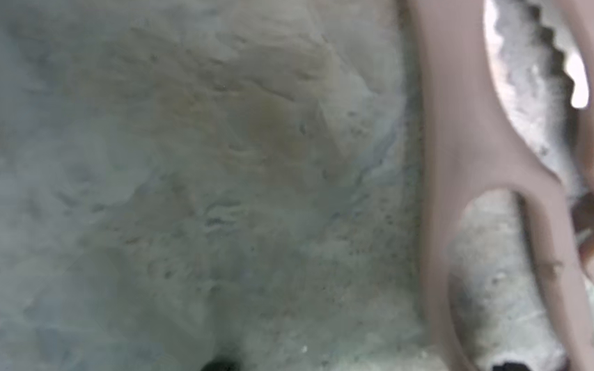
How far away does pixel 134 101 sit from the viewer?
0.08 metres

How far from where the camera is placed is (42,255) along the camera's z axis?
3.76 inches

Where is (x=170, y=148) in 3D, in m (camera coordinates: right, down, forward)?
(-0.021, -0.006, 0.085)

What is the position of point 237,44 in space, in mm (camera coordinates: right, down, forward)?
(-9, -22, 77)

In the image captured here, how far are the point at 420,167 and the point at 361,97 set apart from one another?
0.02 m

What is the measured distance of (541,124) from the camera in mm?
81

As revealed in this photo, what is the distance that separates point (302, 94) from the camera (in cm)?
8.0

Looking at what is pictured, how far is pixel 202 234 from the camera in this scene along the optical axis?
0.304 feet

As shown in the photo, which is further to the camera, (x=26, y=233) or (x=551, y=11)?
(x=26, y=233)

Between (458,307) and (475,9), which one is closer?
(475,9)

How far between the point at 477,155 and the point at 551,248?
25 mm

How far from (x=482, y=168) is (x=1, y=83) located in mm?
81

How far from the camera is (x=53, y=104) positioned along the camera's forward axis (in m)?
0.08

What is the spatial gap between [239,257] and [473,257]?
0.05 meters

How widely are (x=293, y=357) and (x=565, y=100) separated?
0.07 metres

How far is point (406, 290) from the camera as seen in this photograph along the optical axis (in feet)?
0.32

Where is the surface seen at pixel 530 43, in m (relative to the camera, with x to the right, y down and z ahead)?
(0.041, -0.023, 0.075)

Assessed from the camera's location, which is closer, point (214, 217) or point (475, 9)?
point (475, 9)

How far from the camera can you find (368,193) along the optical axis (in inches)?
3.47

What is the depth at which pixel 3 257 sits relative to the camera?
0.314 feet
